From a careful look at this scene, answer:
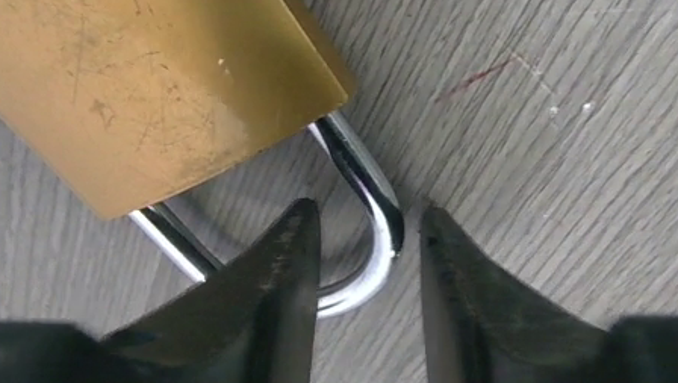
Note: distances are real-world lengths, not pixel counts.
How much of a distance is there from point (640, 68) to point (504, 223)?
4.6cm

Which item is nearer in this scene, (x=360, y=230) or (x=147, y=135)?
(x=147, y=135)

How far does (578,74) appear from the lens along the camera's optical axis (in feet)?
0.41

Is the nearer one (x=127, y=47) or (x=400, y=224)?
(x=127, y=47)

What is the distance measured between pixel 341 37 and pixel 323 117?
0.65 inches

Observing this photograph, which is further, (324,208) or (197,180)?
(324,208)

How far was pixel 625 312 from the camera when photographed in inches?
6.23

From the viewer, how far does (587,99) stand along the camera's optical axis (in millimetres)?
127

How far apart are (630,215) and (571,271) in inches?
0.80

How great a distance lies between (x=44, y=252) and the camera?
0.18 meters

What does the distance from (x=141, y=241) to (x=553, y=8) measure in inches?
4.46

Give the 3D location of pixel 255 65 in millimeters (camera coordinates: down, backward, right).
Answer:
(-22, -116, -15)

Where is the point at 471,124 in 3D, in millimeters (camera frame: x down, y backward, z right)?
(-14, -134, 28)

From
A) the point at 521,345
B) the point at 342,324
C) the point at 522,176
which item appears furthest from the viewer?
the point at 342,324

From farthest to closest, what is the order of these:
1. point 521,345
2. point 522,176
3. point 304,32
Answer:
point 522,176, point 304,32, point 521,345

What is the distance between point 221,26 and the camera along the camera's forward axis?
11.2 cm

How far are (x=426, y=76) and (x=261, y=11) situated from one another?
0.121 ft

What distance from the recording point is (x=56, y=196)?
0.541 ft

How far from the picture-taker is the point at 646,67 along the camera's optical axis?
0.396ft

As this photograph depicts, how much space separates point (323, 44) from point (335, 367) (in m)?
0.10

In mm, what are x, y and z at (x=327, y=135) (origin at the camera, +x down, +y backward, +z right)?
(-12, -134, -2)

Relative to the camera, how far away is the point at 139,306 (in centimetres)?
18.4

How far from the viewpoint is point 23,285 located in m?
0.19
